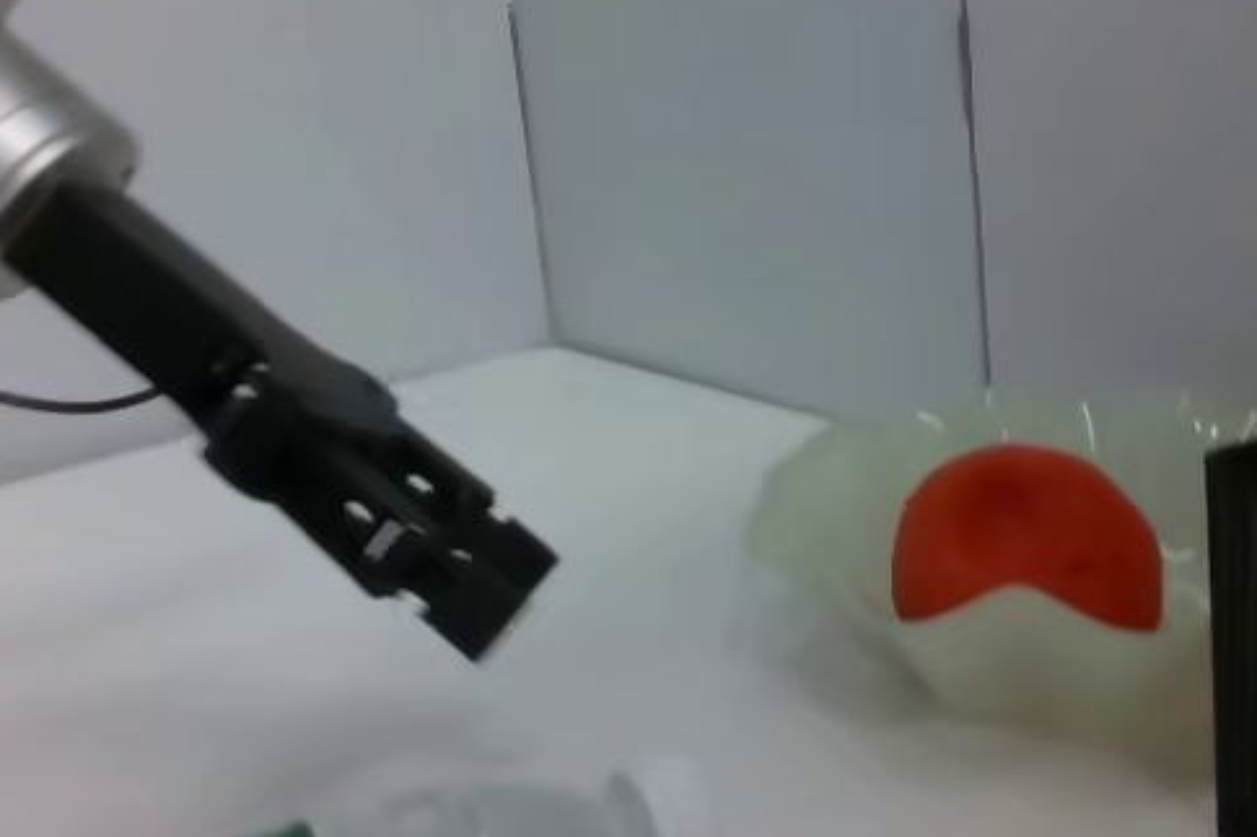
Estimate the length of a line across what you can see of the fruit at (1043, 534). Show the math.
Physical size ≈ 8.1 cm
Opposite edges: (900, 527), (1156, 541)
Size in pixels = sqrt((1156 - 900)^2 + (541 - 527)^2) = 256 px
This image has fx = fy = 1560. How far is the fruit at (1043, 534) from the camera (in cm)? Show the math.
Depth = focal length * physical size / size in pixels = 1560 * 8.1 / 256 = 49.4 cm
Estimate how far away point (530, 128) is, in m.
1.006
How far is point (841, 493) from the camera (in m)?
0.578
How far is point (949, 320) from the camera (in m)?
0.722
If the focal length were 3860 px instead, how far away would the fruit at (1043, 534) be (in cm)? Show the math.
Depth = focal length * physical size / size in pixels = 3860 * 8.1 / 256 = 122.1 cm
